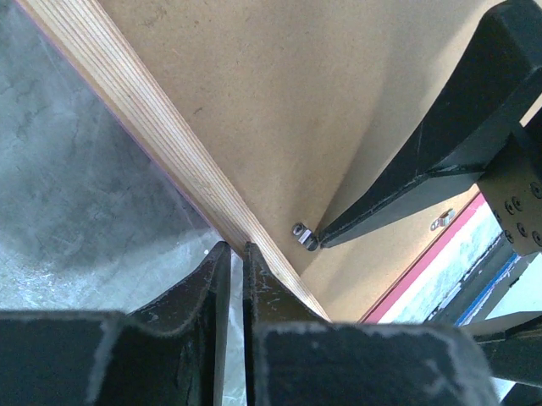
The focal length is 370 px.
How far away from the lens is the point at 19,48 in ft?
0.321

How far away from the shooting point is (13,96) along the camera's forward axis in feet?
0.331

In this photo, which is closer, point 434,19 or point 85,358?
point 85,358

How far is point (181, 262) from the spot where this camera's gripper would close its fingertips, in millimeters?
28

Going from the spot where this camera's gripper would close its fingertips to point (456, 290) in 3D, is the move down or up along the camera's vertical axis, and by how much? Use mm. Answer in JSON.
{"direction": "down", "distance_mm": 66}

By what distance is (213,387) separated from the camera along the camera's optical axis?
0.276 ft

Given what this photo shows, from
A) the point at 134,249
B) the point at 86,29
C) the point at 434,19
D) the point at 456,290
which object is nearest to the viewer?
the point at 86,29

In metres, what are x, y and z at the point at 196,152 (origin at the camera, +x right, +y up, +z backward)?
(-0.025, 0.017, -0.120)

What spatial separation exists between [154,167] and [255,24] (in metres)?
0.062

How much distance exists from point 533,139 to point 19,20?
0.548ft

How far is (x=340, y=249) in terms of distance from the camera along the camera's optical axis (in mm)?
205

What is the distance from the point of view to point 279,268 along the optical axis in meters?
0.166

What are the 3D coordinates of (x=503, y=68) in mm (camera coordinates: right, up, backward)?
(62, 36, -100)

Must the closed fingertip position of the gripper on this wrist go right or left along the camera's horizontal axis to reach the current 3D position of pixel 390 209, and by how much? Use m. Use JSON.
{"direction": "right", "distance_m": 0.064}

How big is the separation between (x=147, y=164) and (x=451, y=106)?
0.106 meters

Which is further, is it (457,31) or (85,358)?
(457,31)

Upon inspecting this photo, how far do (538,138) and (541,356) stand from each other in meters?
0.072

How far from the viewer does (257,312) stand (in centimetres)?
7.8

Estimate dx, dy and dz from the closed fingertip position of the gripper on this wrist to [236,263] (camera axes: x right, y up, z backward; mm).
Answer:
(-1, -8, -11)

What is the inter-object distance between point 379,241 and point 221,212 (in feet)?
0.408

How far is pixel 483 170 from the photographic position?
15.2 centimetres

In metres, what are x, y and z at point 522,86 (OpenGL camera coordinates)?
(0.066, 0.030, -0.098)

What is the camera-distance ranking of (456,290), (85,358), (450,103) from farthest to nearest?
(456,290), (450,103), (85,358)

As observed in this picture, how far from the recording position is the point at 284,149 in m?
0.153

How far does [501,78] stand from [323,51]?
0.065 m

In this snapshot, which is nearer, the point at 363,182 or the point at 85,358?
the point at 85,358

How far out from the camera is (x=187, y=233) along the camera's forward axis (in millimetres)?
154
